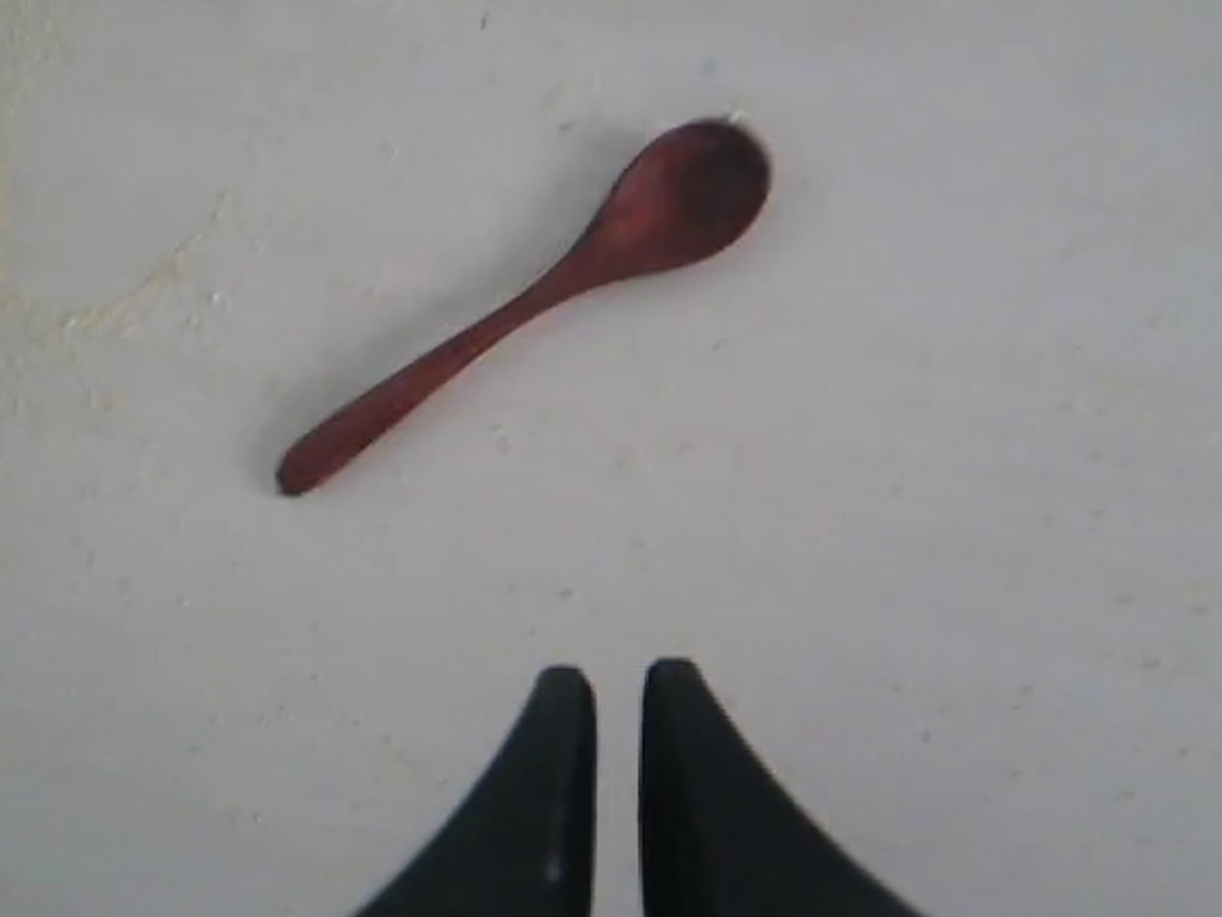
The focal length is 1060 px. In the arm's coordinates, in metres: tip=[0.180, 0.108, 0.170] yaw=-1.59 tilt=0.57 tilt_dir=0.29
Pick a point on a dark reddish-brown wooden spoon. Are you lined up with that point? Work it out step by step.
Dark reddish-brown wooden spoon: at (695, 189)
Going straight down, the gripper lands at: (721, 691)
Gap right in the picture: about -0.008 m
Gap up in the picture: about 0.149 m
Picture right, in the arm's axes = (cos(yaw), sin(yaw)) = (cos(-1.59), sin(-1.59)) = (-0.019, -1.000)
Picture up, in the arm's axes = (-sin(yaw), cos(yaw)) = (1.000, -0.019)
Move = gap right * picture right + gap up * picture up = -0.008 * (-0.019, -1.000) + 0.149 * (1.000, -0.019) = (0.149, 0.005) m
New position = tip + move = (0.180, 0.108) + (0.149, 0.005) = (0.329, 0.113) m
Distance to move = sqrt(0.149^2 + 0.005^2) = 0.149 m
Lined up (within 0.02 m)? 0.149 >= 0.02, so no
